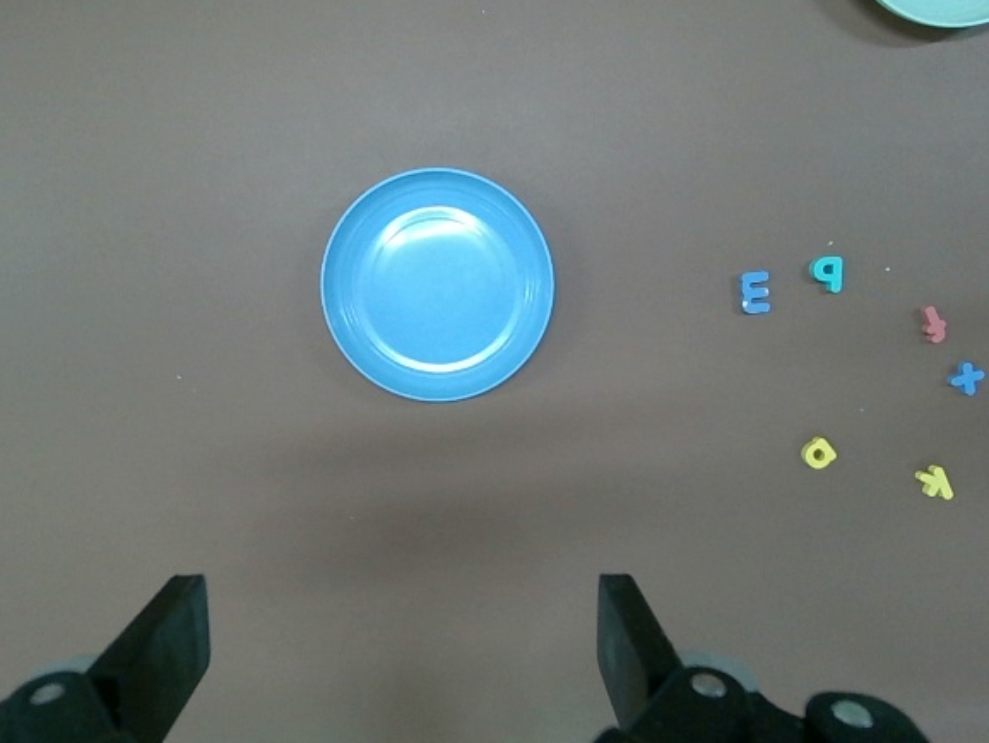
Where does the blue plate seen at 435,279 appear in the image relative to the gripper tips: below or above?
above
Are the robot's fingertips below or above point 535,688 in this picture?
above
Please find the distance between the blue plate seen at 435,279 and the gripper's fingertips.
43.0 centimetres
